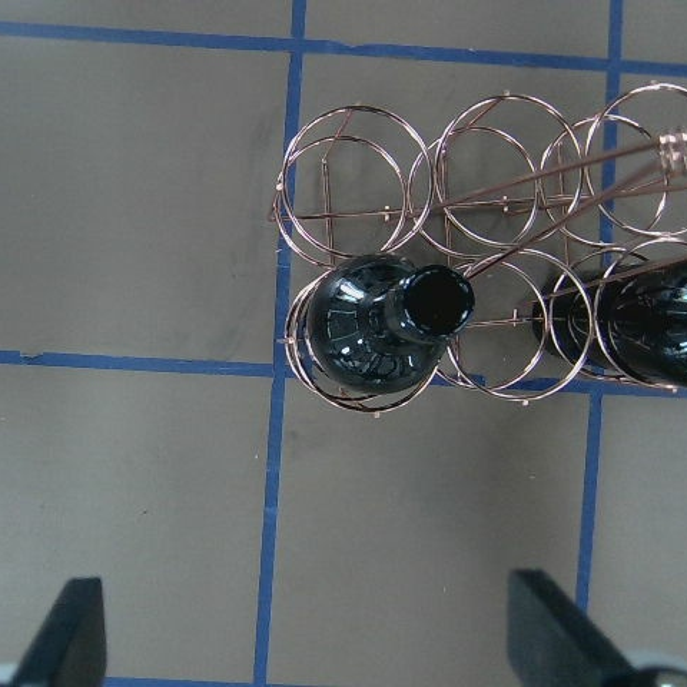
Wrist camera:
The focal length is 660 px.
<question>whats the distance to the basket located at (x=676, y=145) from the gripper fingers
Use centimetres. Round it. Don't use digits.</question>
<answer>Fifteen centimetres.</answer>
